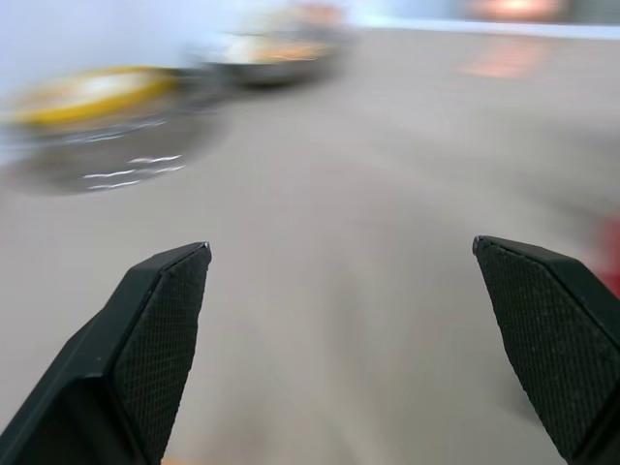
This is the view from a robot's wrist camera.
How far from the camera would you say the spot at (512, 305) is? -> 8.4 centimeters.
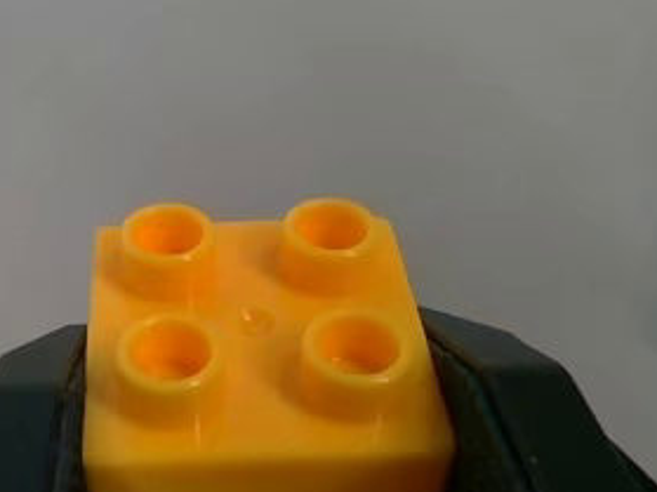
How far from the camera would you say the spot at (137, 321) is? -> 7.9 centimeters.
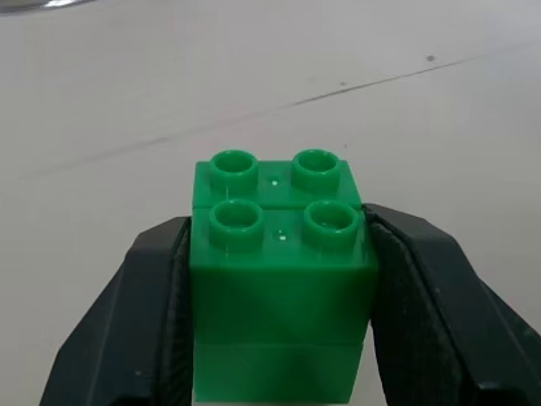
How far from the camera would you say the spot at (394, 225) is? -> 8.5 centimeters.
